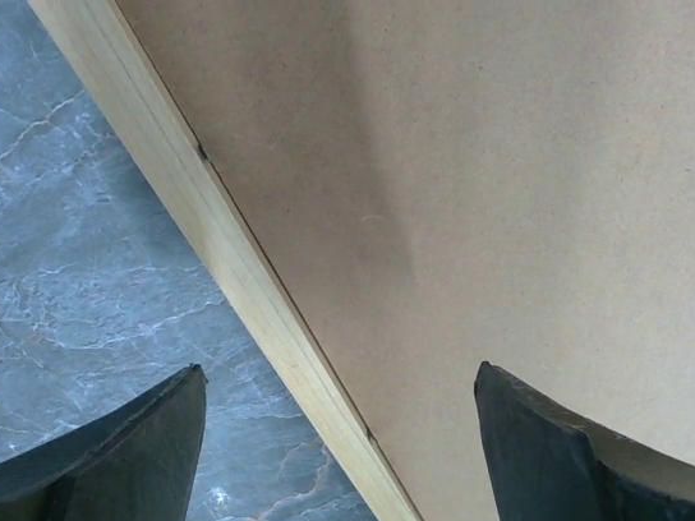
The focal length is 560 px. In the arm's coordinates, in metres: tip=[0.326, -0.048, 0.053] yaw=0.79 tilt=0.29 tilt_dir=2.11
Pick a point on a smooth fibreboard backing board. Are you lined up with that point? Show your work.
Smooth fibreboard backing board: pixel (590, 192)
Going straight down, the gripper lands at: (333, 301)
Error right in the image ≈ 0.077 m
Error up in the image ≈ 0.036 m
Image right, in the arm's axes = (cos(yaw), sin(yaw)) = (cos(0.79), sin(0.79)) = (0.704, 0.710)
Image up, in the arm's axes = (-sin(yaw), cos(yaw)) = (-0.710, 0.704)
Move = error right × image right + error up × image up = 0.077 × (0.704, 0.710) + 0.036 × (-0.710, 0.704) = (0.029, 0.080) m
Target = tip + move = (0.326, -0.048) + (0.029, 0.080) = (0.355, 0.032) m
Length of the move = √(0.029² + 0.080²) = 0.085 m
Lined up (within 0.02 m)? 0.085 ≥ 0.02, so no
